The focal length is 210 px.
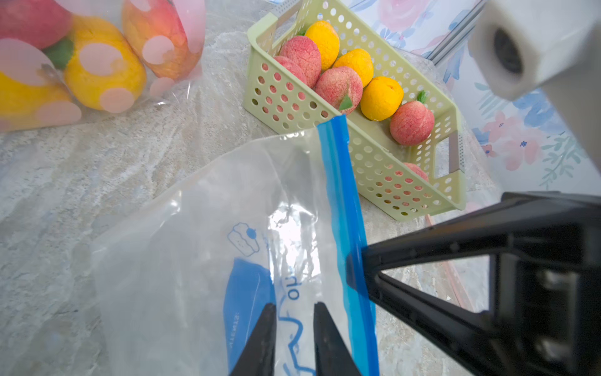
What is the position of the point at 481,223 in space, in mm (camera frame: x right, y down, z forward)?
(65, 11, 74)

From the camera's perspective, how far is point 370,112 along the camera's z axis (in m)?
0.35

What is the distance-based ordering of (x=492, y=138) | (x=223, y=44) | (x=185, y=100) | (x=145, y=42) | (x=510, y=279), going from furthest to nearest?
1. (x=492, y=138)
2. (x=223, y=44)
3. (x=185, y=100)
4. (x=145, y=42)
5. (x=510, y=279)

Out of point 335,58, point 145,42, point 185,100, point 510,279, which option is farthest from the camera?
point 335,58

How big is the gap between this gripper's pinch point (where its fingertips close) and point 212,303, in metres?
0.11

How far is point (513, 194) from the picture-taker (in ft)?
0.30

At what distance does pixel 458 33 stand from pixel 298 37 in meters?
0.61

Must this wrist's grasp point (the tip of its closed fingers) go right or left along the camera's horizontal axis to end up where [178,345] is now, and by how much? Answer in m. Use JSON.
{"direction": "left", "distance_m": 0.088}

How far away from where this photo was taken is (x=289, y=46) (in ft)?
0.89

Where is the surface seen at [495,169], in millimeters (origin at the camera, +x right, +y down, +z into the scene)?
(539, -56, 567)

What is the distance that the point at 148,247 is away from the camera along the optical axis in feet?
0.56

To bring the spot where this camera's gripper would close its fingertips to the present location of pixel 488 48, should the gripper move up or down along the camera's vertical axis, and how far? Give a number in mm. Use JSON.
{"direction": "up", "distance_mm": 102}

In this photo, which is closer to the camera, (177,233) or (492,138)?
(177,233)

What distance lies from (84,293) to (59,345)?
0.094ft

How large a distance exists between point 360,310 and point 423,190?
0.622 feet

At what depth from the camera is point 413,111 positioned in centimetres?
33.4

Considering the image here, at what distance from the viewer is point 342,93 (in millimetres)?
278

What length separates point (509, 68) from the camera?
78 mm

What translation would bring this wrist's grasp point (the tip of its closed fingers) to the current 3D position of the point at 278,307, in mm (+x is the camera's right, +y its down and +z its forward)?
(-16, 44, 88)

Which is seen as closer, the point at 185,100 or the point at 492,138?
the point at 185,100

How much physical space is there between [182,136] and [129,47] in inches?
3.17

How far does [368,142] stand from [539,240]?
6.68 inches

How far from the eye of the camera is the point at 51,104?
147mm

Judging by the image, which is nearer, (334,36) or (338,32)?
(334,36)

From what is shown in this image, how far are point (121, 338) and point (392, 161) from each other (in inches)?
10.60

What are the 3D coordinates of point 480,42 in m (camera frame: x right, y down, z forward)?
(0.072, -0.055, 0.083)

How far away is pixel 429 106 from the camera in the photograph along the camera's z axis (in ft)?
1.19
